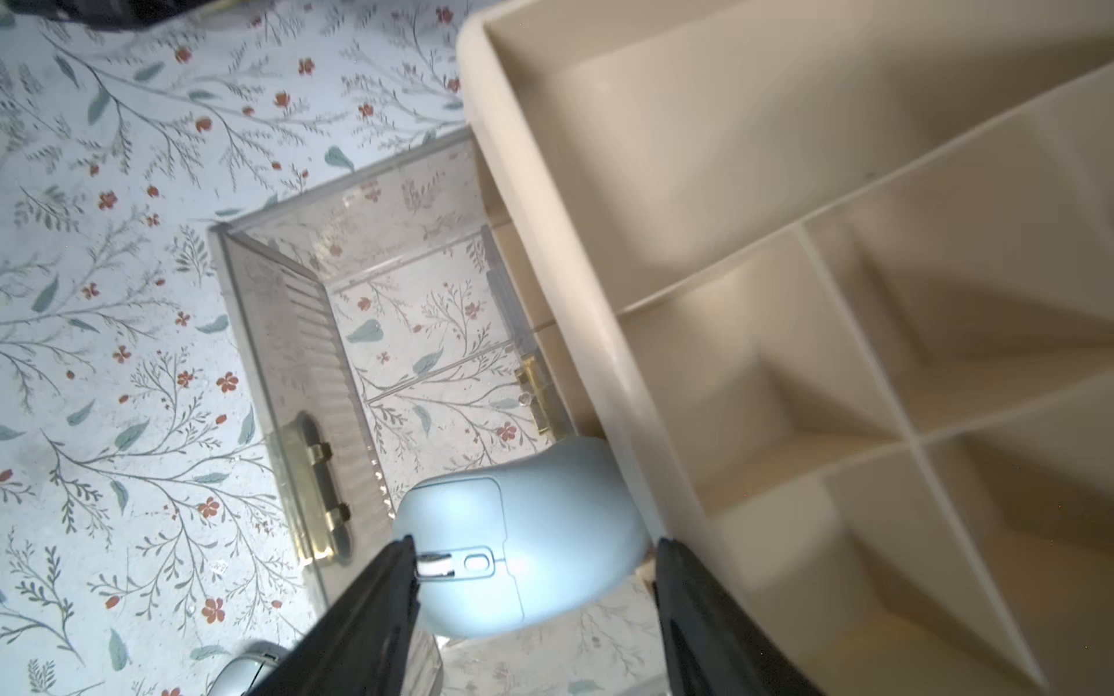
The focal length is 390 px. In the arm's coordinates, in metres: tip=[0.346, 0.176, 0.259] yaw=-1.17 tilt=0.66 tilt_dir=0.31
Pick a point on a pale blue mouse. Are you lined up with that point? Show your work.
Pale blue mouse: pixel (542, 500)
Spot straight below the gripper: (533, 518)
Gap right in the picture ≈ 0.003 m
Gap up in the picture ≈ 0.005 m
Picture right, in the arm's axes = (cos(yaw), sin(yaw)) = (cos(-1.17), sin(-1.17)) = (0.390, -0.921)
Picture up, in the arm's axes = (-sin(yaw), cos(yaw)) = (0.921, 0.390)
Move = gap right × picture right + gap up × picture up = 0.003 × (0.390, -0.921) + 0.005 × (0.921, 0.390) = (0.006, -0.001) m
Goal = tip + move = (0.346, 0.176) + (0.006, -0.001) = (0.352, 0.175) m
Length of the move = √(0.006² + (-0.001)²) = 0.006 m
Lined up (within 0.02 m)? 0.006 < 0.02, so yes
